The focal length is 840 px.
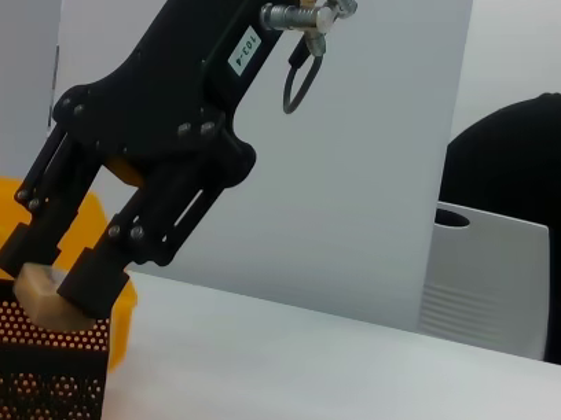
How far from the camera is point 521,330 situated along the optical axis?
5.296ft

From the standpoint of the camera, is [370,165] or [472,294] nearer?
[370,165]

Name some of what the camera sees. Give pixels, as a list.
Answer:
- eraser (54,295)

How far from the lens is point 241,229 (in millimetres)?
855

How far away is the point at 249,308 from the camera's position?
0.75m

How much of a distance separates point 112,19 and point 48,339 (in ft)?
1.86

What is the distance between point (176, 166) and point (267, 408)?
273 mm

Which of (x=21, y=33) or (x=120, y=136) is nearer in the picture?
(x=120, y=136)

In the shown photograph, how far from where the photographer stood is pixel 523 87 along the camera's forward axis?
6.607 ft

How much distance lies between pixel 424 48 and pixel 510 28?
1.28 meters

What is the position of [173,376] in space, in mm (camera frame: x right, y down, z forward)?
(-71, 111, 556)

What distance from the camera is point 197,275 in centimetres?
86.4

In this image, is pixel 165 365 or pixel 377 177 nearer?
pixel 165 365

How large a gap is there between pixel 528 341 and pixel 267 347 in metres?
1.08

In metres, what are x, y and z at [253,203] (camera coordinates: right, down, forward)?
(-0.027, -0.006, 0.851)

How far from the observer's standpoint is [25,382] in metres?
0.26

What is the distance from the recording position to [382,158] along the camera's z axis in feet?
2.74

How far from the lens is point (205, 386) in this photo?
21.60 inches
